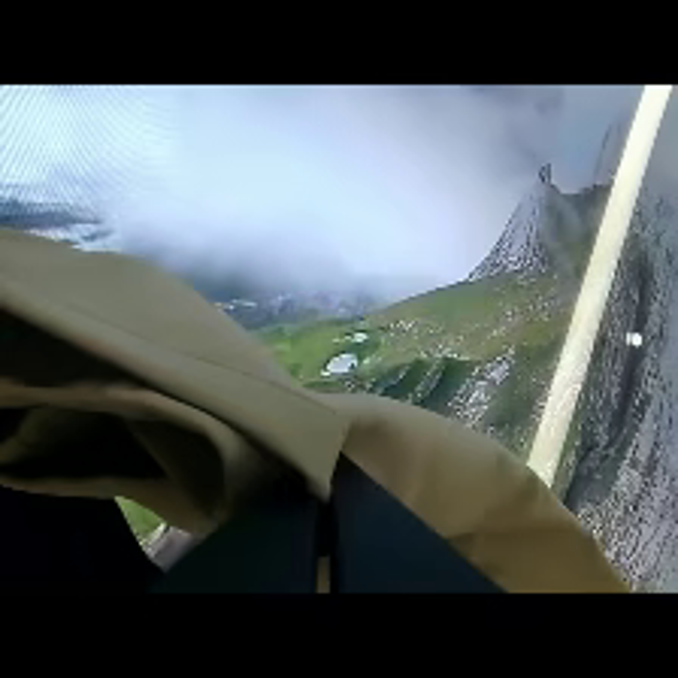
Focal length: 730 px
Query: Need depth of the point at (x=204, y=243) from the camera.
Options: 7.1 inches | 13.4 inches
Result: 13.4 inches
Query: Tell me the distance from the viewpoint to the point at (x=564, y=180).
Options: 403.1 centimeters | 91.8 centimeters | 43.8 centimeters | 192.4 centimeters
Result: 43.8 centimeters
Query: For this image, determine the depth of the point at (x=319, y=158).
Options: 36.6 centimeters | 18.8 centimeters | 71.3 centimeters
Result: 36.6 centimeters
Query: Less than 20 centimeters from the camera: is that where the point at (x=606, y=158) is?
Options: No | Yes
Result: No
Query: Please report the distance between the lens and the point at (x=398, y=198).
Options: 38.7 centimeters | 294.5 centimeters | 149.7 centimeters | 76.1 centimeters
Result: 38.7 centimeters
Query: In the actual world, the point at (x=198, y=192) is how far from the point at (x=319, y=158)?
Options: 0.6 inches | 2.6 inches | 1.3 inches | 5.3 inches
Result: 2.6 inches
